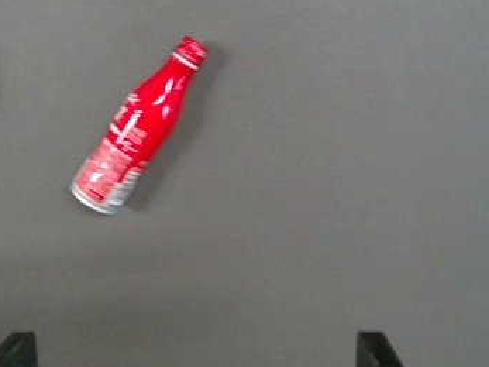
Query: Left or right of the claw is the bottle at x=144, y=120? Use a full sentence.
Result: The lateral correction needed for the bottle at x=144, y=120 is to the left.
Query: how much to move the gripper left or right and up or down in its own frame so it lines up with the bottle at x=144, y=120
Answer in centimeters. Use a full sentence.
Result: To line the gripper up with the bottle at x=144, y=120 in its own frame, it should move 6.8 cm to the left and 4.0 cm up.
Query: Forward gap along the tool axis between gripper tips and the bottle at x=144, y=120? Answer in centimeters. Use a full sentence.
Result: The fingertips would draw level with the bottle at x=144, y=120 after a forward move of 36.3 cm.
